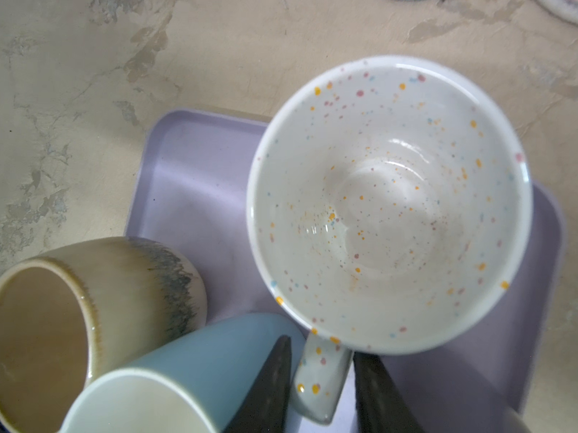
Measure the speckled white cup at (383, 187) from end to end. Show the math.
Real size: about 8.7 cm
Edge pixels: (349, 63), (428, 348)
Size in pixels = sqrt((428 - 349)^2 + (348 - 63)^2) = 296 px
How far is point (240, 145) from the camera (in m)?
0.201
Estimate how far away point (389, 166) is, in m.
0.128
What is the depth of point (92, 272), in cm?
12.4
